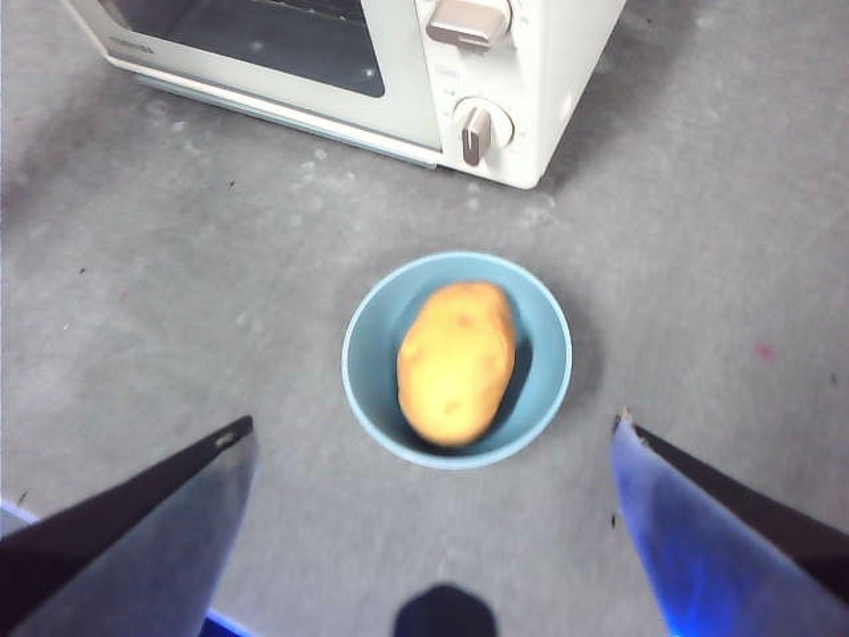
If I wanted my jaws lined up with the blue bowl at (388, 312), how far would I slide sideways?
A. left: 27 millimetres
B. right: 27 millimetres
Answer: A. left: 27 millimetres
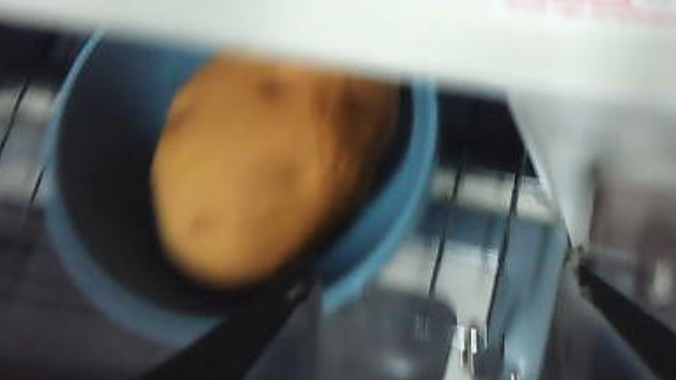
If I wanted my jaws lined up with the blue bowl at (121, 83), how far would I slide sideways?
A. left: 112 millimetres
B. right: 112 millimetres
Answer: A. left: 112 millimetres
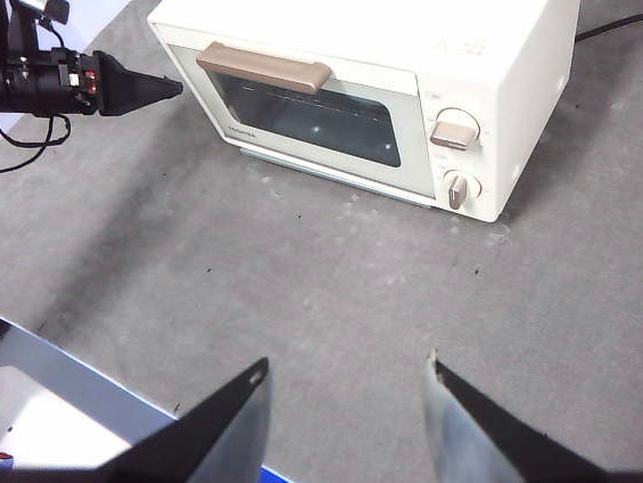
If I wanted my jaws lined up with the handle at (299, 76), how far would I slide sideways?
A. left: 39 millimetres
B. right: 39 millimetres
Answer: A. left: 39 millimetres
